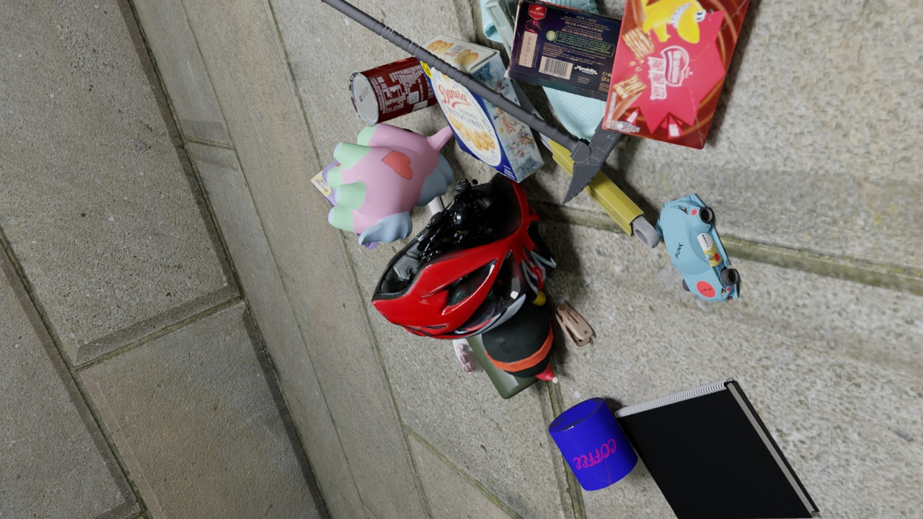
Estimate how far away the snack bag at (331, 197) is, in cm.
116.3
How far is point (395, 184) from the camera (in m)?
0.809
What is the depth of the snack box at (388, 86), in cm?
85.2
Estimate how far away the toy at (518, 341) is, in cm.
89.0
